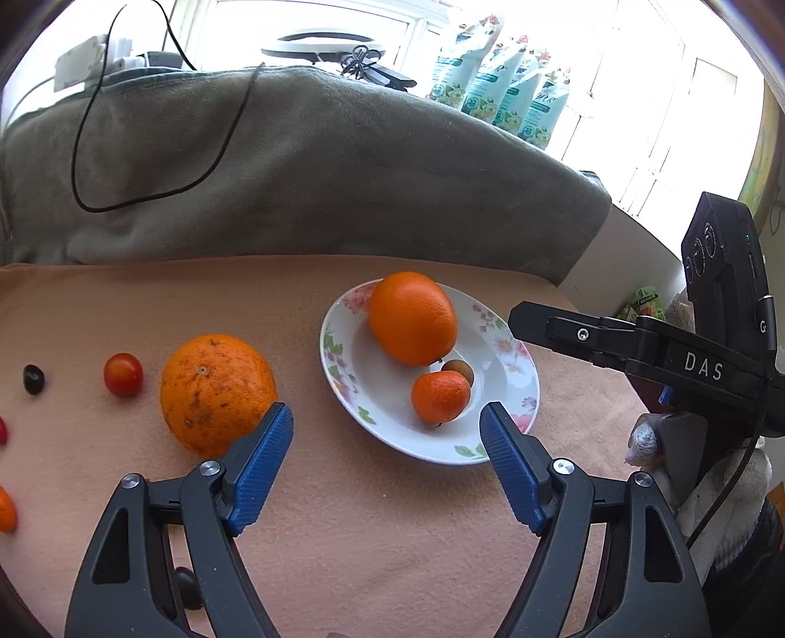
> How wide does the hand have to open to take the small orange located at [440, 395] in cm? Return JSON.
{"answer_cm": 4.0}
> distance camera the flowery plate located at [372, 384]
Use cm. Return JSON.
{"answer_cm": 21.3}
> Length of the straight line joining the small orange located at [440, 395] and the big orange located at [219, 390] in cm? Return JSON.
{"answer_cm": 13.0}
